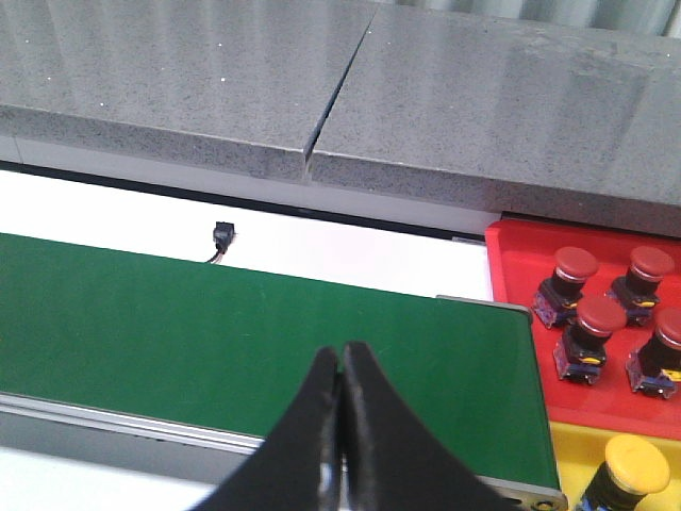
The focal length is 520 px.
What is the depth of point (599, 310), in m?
0.425
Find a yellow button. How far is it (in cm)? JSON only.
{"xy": [640, 468], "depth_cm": 32.4}
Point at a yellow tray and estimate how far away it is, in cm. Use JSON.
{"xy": [578, 444], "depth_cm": 39.5}
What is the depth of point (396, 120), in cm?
62.5
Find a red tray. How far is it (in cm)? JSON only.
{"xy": [521, 247], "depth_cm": 58.8}
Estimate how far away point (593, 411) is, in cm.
43.7
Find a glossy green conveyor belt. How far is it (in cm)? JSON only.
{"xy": [195, 343], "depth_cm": 38.3}
